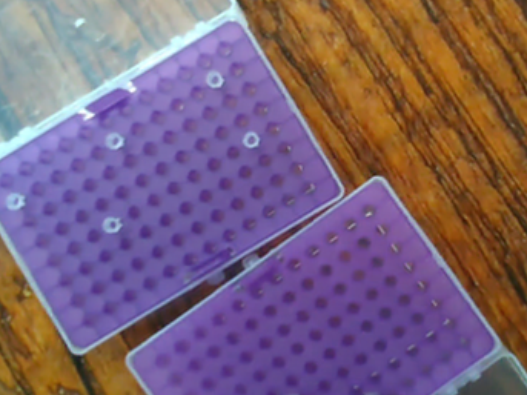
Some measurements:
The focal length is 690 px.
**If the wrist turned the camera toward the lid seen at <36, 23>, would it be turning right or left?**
left

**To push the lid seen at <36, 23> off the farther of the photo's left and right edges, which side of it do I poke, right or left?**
left

